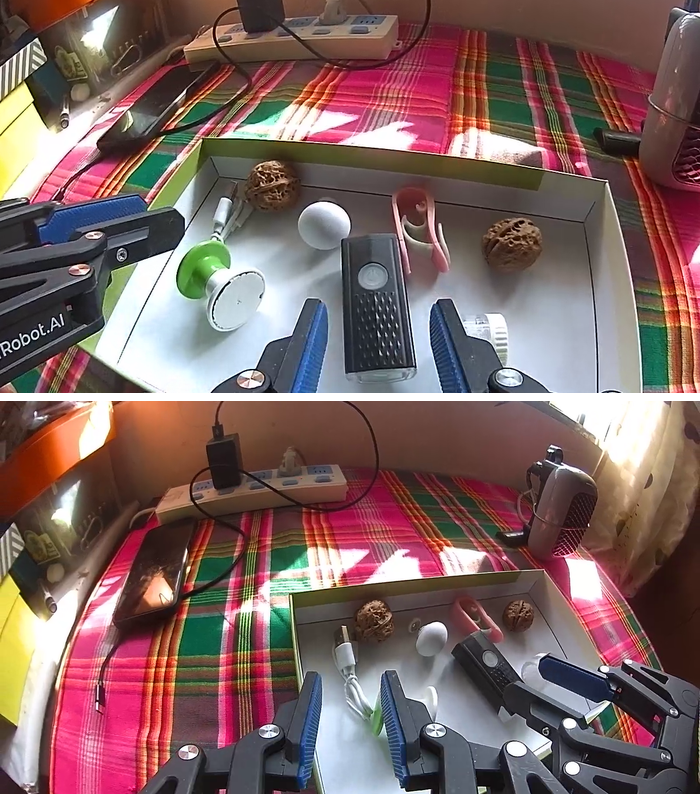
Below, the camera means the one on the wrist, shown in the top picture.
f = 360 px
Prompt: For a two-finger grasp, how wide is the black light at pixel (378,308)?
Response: 2.6 centimeters

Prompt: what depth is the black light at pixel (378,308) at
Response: 14.2 centimeters

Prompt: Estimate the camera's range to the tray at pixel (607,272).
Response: 14.9 centimeters

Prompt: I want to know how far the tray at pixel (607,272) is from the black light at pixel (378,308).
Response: 11.3 centimeters

